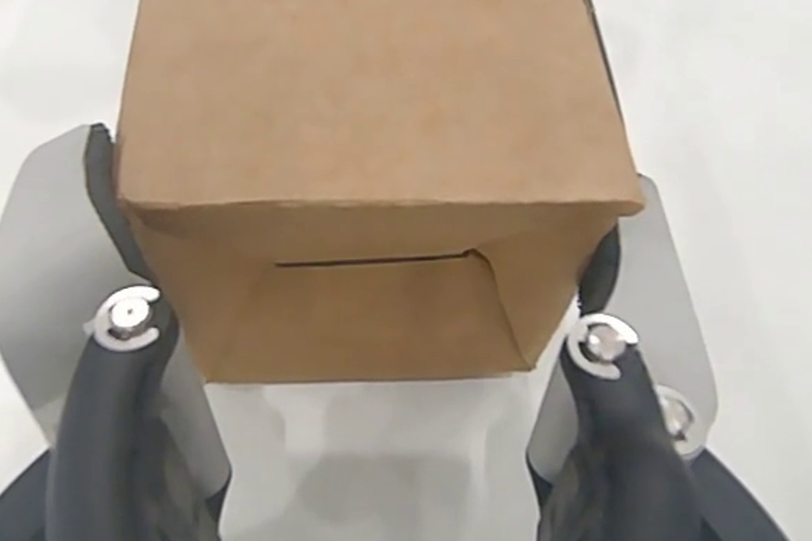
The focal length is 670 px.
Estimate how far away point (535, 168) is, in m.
0.10
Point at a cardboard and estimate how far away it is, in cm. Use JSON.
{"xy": [378, 166], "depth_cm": 9.9}
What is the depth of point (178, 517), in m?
0.08
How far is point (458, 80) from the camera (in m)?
0.11
